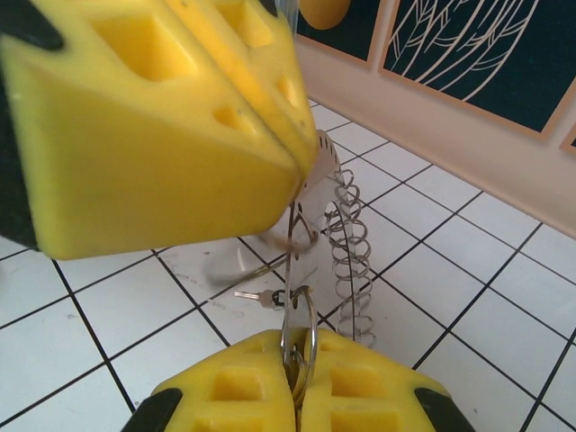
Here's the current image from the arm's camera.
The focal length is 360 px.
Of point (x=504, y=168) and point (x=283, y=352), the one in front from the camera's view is point (x=283, y=352).
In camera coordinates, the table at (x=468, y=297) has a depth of 17.1 in.
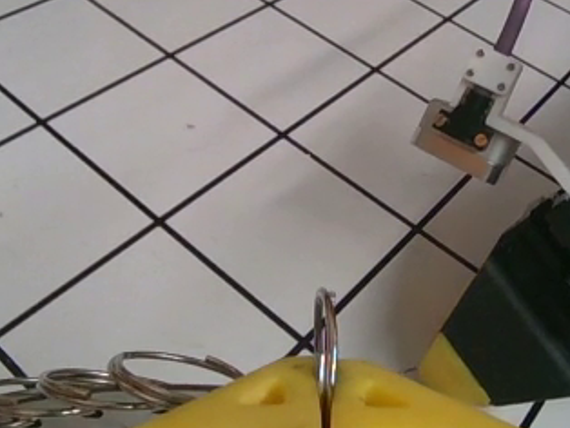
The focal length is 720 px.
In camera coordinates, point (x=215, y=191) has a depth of 15.7 in.
